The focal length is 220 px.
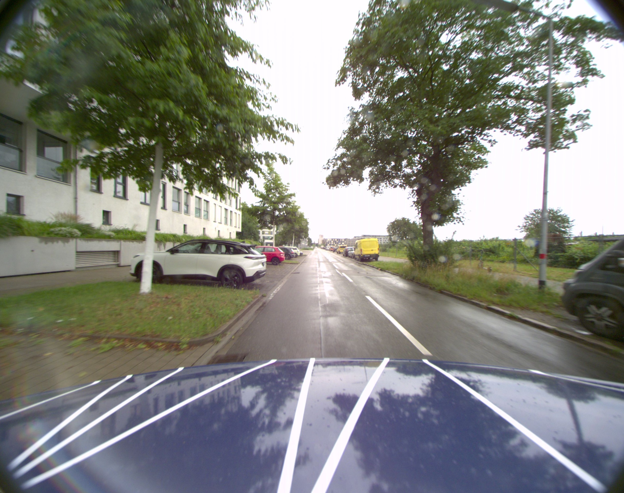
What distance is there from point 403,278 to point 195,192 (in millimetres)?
9757

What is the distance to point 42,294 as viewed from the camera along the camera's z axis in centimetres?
585

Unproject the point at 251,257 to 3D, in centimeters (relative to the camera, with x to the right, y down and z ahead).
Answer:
(-213, 29, 752)

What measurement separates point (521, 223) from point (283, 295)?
91851mm

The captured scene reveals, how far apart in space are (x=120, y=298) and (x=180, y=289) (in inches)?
88.1

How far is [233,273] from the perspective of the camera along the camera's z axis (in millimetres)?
7598

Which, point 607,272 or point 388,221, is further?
point 388,221

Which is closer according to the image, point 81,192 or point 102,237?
point 102,237

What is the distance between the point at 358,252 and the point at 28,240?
23.0m

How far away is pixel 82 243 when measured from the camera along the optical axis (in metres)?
9.28

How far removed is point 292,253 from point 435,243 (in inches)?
665

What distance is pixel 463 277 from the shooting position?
27.8 feet

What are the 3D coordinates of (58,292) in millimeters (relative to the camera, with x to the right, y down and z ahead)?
(-7097, 1213, 6113)

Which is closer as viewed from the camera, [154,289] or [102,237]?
[154,289]

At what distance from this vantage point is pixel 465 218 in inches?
437

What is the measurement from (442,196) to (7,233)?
16.3 metres

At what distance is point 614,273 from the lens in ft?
11.8

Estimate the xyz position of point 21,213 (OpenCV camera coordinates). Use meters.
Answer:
(-12.83, -1.55, 9.63)

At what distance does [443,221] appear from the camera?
1086 cm

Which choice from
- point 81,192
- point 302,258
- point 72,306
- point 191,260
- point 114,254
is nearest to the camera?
point 72,306

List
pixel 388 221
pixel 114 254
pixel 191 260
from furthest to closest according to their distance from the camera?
pixel 388 221
pixel 114 254
pixel 191 260

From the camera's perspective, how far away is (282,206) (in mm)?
20874

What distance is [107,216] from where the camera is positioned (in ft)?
44.9
